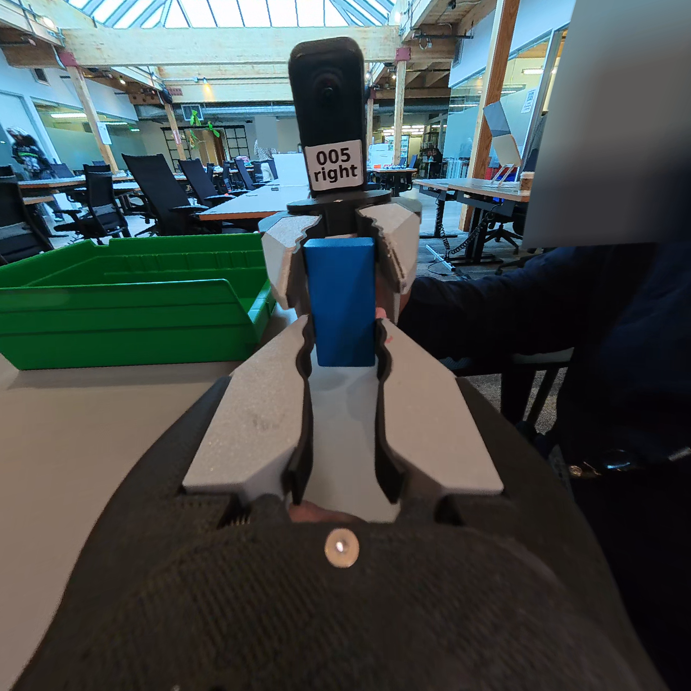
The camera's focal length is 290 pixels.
(1) What's nearer the camera in this picture, the surface at (373, 433) or the surface at (306, 329)?
Solution: the surface at (306, 329)
(2) depth check: the surface at (293, 451) beyond the surface at (188, 232)?
Solution: no
(3) From the camera's viewpoint, is the surface at (525, 527) closer in than the surface at (135, 223)?
Solution: yes
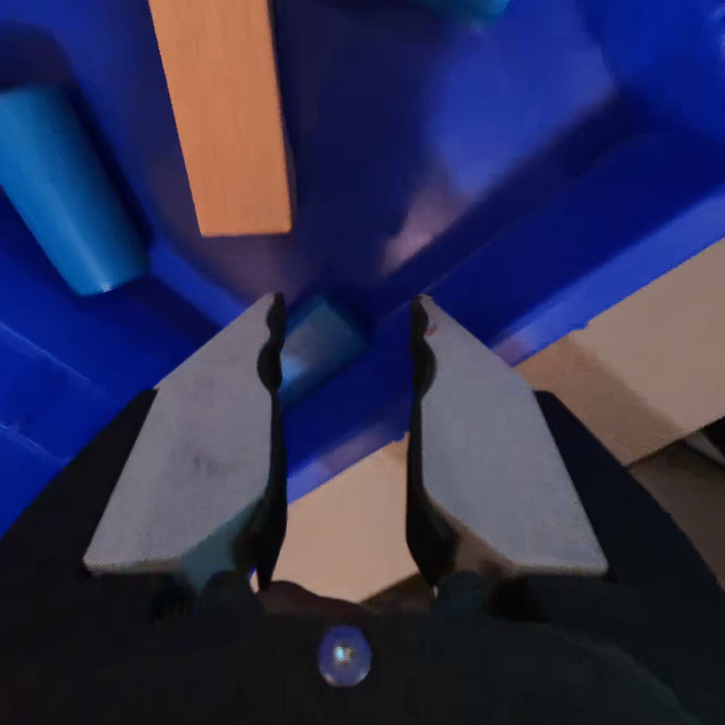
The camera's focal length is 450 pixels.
(4) What's nearer the camera in this picture, the surface at (333, 432) or the surface at (708, 85)?
Solution: the surface at (708, 85)
(5) depth check: the surface at (231, 119) beyond the surface at (593, 540)?
Solution: yes
(6) From the camera's viewpoint, is the surface at (120, 337) closer in than the surface at (327, 63)?
Solution: no
